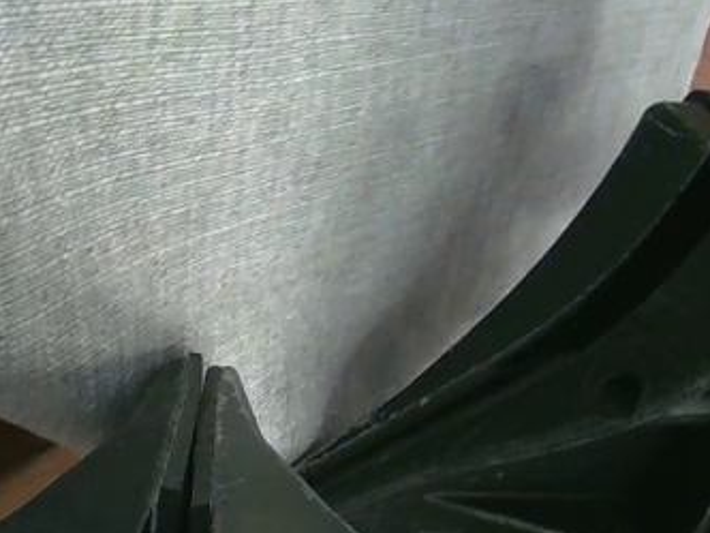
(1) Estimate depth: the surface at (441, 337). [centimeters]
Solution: 23.0 centimeters
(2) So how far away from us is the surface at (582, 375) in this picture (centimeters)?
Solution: 16.2 centimeters
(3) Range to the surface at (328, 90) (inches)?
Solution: 5.9 inches
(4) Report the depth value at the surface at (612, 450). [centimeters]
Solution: 17.2 centimeters
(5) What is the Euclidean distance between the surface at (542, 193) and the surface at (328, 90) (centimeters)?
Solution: 10.9 centimeters
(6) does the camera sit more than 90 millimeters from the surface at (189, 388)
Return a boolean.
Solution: true
